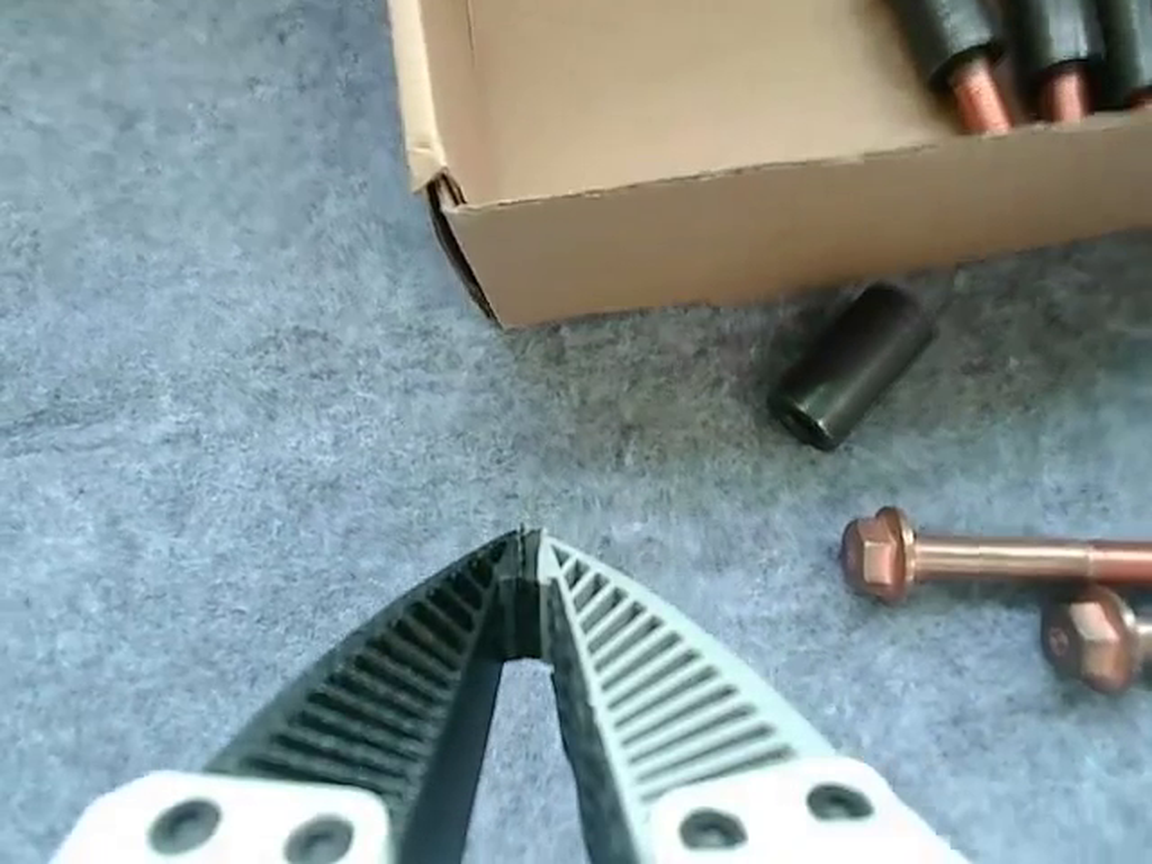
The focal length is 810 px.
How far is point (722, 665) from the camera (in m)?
0.096
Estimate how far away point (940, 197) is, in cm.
14.6
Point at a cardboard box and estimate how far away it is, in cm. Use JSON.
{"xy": [618, 153], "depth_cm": 19.4}
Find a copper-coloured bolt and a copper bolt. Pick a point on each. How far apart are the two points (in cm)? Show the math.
Copper-coloured bolt: at (1098, 643), depth ≈ 14.9 cm
Copper bolt: at (886, 558), depth ≈ 15.6 cm
Difference in the image plane ≈ 3.9 cm
Depth difference = 15.6 − 14.9 = 0.7 cm
Total distance = √(difference in the image plane² + depth difference²) = √(3.9² + 0.7²) = 4.0 cm
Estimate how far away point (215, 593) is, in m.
0.179
